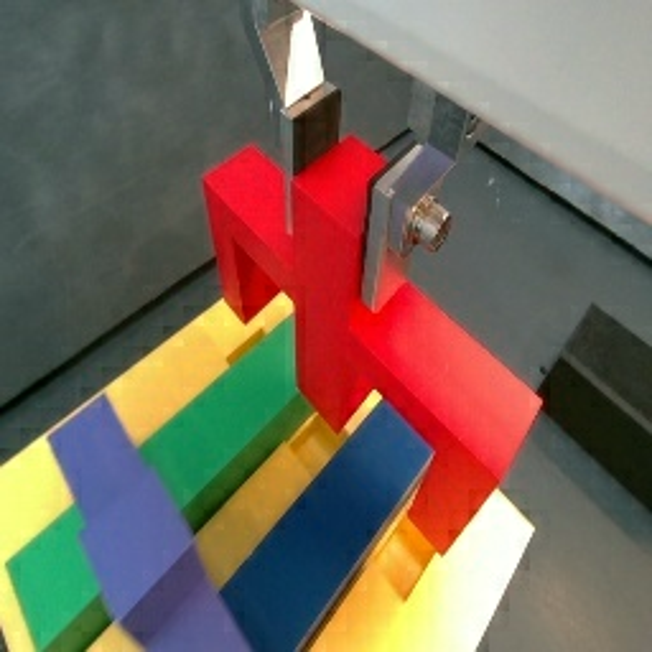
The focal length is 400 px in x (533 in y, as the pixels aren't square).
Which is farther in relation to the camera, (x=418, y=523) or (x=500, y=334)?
(x=500, y=334)

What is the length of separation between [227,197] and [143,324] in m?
0.200

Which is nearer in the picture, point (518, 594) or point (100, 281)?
point (518, 594)

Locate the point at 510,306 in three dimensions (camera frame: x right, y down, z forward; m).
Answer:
(0.191, -0.016, 0.395)

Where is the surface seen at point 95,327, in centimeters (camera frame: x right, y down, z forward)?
(-18.5, -0.1, 32.9)

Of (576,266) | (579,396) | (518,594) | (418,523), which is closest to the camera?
(418,523)

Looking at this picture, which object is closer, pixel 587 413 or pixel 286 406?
pixel 286 406

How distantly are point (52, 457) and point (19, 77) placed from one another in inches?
8.65

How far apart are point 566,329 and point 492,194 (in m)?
0.164

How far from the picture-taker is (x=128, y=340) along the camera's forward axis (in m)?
0.341

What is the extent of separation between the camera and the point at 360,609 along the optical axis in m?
0.204

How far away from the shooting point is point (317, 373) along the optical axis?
0.194m

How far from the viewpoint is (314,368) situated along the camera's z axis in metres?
0.193

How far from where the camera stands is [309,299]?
16.7 cm

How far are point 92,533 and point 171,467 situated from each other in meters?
0.064

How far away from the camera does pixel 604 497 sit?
0.989 feet

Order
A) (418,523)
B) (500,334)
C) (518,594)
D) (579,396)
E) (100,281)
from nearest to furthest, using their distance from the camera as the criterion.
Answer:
(418,523)
(518,594)
(579,396)
(100,281)
(500,334)

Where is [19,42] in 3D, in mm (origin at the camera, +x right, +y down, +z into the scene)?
(-224, -161, 296)

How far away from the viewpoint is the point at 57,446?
18.9 centimetres

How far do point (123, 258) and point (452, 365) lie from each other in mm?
295

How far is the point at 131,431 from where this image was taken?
0.794 ft

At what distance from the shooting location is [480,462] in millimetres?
131

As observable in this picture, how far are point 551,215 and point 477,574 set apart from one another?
38.3 cm
